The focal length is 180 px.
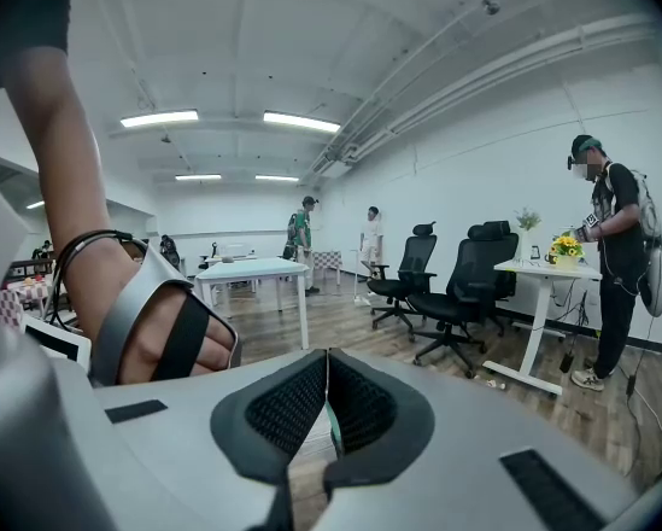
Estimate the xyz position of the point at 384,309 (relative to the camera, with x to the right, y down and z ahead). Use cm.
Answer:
(62.8, 52.4, 208.8)

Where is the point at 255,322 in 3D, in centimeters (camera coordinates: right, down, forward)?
(-92.2, 70.1, 207.6)

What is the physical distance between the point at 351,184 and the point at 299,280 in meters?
3.828

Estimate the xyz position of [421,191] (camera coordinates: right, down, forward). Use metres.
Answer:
(1.483, -1.208, 2.672)

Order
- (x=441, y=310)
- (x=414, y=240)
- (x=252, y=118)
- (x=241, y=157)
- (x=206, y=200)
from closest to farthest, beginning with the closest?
(x=441, y=310) → (x=414, y=240) → (x=252, y=118) → (x=241, y=157) → (x=206, y=200)

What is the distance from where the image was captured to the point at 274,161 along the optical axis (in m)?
4.465

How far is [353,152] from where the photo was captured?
132.46 inches

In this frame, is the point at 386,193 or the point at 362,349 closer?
the point at 362,349

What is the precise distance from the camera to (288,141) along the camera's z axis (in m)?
3.623

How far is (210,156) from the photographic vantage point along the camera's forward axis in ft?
12.160

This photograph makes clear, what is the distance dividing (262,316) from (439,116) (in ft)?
12.906

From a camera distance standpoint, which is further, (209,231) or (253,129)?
(209,231)

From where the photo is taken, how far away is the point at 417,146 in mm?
2575

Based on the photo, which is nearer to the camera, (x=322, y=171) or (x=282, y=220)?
(x=322, y=171)

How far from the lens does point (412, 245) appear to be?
207.5cm

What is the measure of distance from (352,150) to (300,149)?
1414 millimetres

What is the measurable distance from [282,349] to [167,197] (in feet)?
19.256

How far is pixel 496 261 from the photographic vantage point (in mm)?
1156

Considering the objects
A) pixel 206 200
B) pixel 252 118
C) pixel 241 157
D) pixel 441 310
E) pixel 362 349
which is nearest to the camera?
pixel 441 310

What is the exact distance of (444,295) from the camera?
4.688 ft

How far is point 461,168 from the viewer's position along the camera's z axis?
1.993 m

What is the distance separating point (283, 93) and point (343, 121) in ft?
4.408

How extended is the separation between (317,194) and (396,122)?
13.620ft
